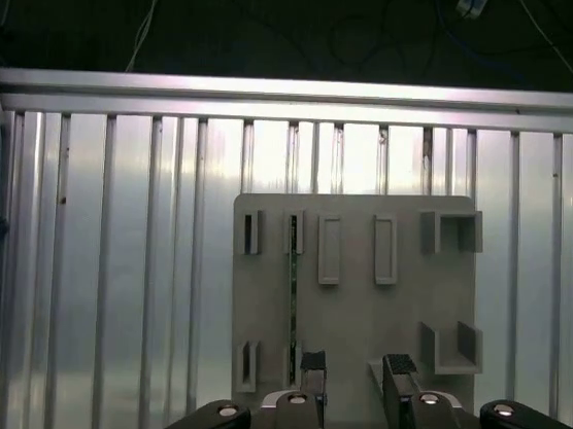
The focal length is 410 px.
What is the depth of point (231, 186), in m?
0.356
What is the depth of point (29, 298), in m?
0.346
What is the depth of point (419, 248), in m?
0.351
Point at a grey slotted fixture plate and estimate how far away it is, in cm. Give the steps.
Location: (385, 261)
Opposite edges: (233, 313), (473, 313)
Size in the image = 473 - 233 = 240 px
Real size ≈ 20.5 cm
Depth = focal length × real size / size in the image = 410 × 20.5 / 240 = 35.0 cm
